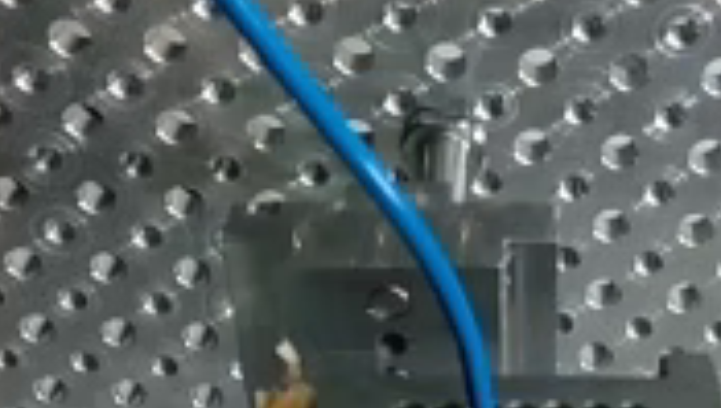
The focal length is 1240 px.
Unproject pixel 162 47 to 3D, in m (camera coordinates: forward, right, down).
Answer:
(0.280, -0.043, -0.034)

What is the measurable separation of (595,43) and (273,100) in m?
0.072

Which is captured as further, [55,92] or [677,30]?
[55,92]

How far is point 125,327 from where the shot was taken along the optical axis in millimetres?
327

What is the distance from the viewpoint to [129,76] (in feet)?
0.929

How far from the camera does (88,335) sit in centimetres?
32.4

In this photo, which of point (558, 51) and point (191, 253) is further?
point (191, 253)

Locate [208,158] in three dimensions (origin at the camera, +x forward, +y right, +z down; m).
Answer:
(0.292, -0.035, -0.010)

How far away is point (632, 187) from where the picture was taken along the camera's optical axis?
284mm

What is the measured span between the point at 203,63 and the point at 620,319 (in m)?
0.118

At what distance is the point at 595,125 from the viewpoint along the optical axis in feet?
0.906

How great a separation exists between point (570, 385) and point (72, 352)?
22.7 centimetres

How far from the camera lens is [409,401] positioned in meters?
0.122

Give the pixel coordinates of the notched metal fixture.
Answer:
[331, 282]

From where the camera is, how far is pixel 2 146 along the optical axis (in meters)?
0.296

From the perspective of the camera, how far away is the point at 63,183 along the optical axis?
300 mm

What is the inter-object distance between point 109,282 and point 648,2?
0.148 metres
